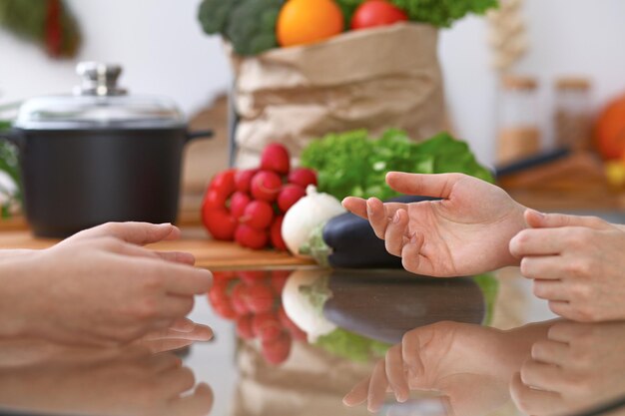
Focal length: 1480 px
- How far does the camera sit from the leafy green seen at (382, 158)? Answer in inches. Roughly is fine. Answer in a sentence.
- From the viewpoint of this photo, the leafy green seen at (382, 158) is 73 inches away.
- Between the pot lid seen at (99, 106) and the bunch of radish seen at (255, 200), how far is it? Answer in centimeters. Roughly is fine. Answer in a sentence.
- The pot lid seen at (99, 106) lies at a distance from the bunch of radish seen at (255, 200) of about 24 centimeters.
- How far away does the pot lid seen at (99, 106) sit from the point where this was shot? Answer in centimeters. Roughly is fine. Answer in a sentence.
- The estimated depth of the pot lid seen at (99, 106) from the camera is 194 centimeters.
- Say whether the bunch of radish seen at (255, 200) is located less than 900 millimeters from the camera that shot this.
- no
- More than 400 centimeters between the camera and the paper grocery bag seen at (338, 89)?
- no
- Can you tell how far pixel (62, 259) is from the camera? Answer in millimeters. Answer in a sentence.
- Pixel (62, 259) is at a depth of 1290 millimeters.
